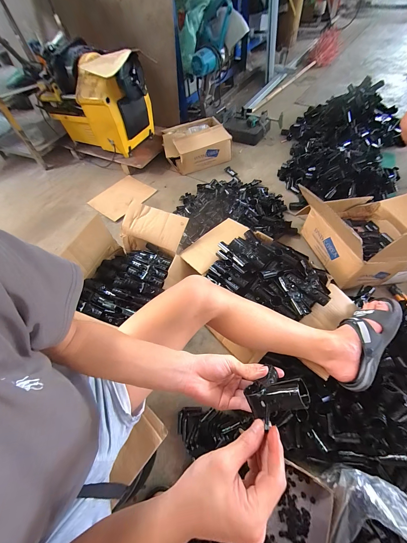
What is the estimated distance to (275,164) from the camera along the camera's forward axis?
1237 millimetres

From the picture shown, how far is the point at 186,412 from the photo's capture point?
0.63 meters

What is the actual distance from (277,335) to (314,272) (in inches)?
10.59

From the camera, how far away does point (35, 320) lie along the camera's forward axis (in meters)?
0.26

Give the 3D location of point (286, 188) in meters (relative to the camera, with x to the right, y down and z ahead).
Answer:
(0.435, -0.438, 1.166)

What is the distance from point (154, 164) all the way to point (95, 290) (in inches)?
35.42

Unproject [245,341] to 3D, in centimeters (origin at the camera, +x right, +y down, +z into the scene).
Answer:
(10.9, 18.4, 58.0)

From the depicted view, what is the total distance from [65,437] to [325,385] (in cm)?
59.6

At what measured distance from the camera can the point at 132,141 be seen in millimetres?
1306

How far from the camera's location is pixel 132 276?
72.9 cm

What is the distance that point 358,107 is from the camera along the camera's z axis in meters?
1.24

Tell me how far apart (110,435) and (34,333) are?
30.4 centimetres

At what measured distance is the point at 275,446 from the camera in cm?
24.7

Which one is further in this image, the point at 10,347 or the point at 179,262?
the point at 179,262

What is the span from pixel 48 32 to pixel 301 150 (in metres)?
1.72

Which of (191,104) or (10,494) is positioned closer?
(10,494)

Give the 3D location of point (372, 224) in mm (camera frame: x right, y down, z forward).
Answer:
(723, -201, 948)

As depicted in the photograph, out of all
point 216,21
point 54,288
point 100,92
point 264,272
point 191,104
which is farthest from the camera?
point 191,104

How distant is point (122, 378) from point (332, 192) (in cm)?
113.4

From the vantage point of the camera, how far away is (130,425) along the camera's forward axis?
1.568ft

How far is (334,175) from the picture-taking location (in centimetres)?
103.2

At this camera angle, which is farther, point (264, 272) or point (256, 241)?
point (256, 241)

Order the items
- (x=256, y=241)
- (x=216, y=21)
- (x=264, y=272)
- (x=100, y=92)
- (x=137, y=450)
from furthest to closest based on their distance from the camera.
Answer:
1. (x=216, y=21)
2. (x=100, y=92)
3. (x=256, y=241)
4. (x=264, y=272)
5. (x=137, y=450)
